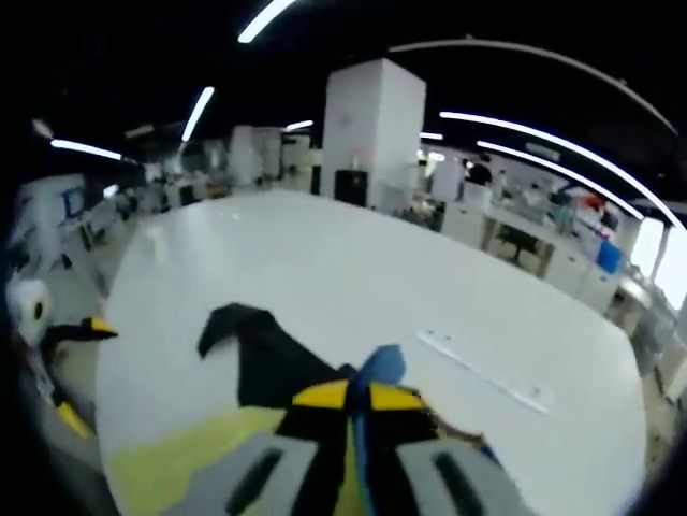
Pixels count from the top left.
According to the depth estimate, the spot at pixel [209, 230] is 2.6ft from the camera.
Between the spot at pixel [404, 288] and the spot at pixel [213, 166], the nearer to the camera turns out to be the spot at pixel [404, 288].
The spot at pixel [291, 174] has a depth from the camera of 17.8ft.
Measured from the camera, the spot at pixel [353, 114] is 7.5ft away.
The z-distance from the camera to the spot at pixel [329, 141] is 8.8ft.
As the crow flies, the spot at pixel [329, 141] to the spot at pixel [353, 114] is 1.8ft.
